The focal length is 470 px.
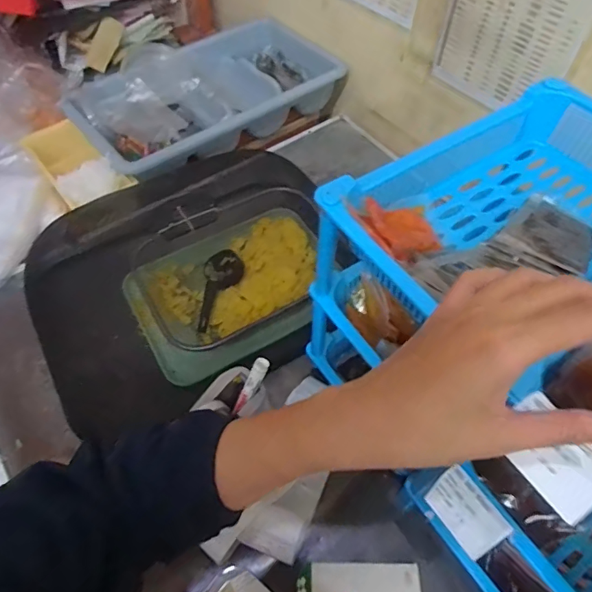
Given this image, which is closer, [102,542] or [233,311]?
[102,542]

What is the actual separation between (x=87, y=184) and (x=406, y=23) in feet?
1.952

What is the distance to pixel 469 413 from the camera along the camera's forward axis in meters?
0.203

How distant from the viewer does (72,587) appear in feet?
0.933

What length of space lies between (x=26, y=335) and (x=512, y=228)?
2.006ft

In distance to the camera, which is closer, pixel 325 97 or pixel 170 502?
pixel 170 502

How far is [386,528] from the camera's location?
53.5 centimetres

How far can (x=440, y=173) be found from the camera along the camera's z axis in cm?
47.0

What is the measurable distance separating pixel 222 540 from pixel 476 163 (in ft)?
1.559

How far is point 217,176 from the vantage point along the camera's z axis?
83.2 centimetres

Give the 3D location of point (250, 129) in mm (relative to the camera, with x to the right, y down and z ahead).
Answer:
(-87, -318, 893)

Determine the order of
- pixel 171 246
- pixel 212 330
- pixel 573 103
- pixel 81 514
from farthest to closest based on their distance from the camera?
pixel 171 246, pixel 212 330, pixel 573 103, pixel 81 514

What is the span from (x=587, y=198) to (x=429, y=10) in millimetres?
453

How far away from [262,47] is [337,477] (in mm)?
911

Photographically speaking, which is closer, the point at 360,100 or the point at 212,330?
the point at 212,330

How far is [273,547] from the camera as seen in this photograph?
0.491 metres

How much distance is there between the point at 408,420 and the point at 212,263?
1.726 ft

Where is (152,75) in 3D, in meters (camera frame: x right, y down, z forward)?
(-0.285, -0.439, 0.932)

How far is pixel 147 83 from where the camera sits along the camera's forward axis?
93.5 cm

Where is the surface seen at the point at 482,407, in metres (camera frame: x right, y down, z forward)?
(0.080, 0.048, 0.201)

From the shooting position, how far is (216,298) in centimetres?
67.4

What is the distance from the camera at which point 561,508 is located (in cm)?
24.6

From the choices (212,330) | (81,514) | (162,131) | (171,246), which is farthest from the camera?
(162,131)
